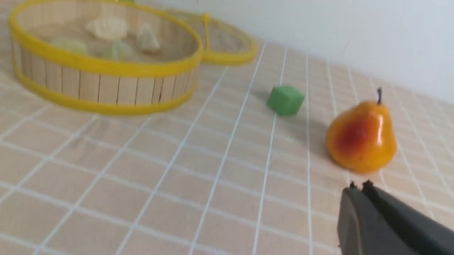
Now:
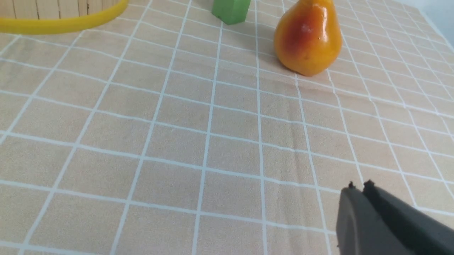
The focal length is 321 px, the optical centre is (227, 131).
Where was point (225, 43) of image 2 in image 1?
[278, 134]
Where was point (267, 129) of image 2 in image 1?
[318, 227]
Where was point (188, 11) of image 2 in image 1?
[246, 101]
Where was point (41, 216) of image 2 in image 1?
out of view
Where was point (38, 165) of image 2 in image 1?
[99, 242]
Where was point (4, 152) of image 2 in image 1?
[71, 226]
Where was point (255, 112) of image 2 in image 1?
[306, 207]
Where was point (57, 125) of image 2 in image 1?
[120, 204]
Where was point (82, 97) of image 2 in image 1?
[144, 177]
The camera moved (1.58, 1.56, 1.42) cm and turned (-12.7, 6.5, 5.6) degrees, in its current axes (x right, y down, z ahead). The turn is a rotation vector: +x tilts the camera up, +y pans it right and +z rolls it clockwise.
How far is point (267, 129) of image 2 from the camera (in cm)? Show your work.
In image 1: (318, 227)
Lens distortion: small
Corrected for the turn = (318, 227) rotated by (12.7, -6.5, -5.6) degrees = (282, 145)
Shift in y = 145 - 129 = 16 px
Pixels from centre = 145 - 131 = 14 px
Depth = (focal length · move down - pixels from centre · move ahead) / shift = (321 · 1.56 - 14 · 1.42) / 16 = (500.76 - 19.88) / 16 = 480.88 / 16 = 30.1 cm
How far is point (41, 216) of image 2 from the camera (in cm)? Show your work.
In image 1: out of view, so can't triangulate
Depth by eye ≈ 20.2 cm
